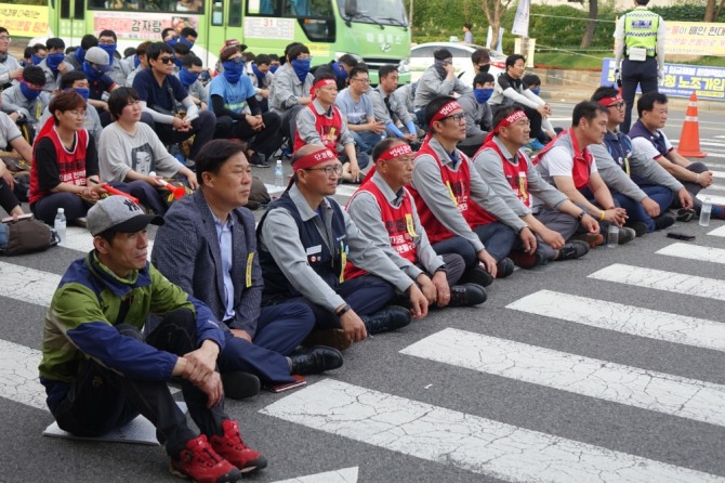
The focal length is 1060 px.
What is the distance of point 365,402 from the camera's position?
5.56 metres

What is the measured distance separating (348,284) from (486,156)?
2.54 meters

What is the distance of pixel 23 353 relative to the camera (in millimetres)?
6230

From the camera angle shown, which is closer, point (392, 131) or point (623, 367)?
point (623, 367)

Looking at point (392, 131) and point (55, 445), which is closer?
point (55, 445)

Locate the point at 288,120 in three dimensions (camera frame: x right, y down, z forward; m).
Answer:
(-0.99, -1.62, 14.21)

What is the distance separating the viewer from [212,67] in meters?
23.3

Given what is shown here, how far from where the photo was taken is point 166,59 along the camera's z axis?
12516 millimetres

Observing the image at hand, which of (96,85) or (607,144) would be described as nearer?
(607,144)

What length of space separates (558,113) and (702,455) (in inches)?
872

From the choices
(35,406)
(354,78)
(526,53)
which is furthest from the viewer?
(526,53)

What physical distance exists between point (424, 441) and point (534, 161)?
5.98 meters

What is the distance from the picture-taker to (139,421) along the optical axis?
5.07 meters

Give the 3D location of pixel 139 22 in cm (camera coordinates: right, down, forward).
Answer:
(-504, -495, 2391)

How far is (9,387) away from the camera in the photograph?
564 centimetres

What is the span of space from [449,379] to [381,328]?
940mm

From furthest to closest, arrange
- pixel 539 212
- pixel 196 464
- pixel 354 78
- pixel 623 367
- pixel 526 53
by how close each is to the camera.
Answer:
pixel 526 53, pixel 354 78, pixel 539 212, pixel 623 367, pixel 196 464

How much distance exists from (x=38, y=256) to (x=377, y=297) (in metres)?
3.40

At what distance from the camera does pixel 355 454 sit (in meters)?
4.85

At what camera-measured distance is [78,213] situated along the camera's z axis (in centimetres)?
973

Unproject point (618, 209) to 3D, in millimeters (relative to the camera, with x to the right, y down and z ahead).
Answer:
(2392, -298, 9898)

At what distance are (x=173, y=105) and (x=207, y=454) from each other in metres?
9.05

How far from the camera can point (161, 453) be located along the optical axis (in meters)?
4.77
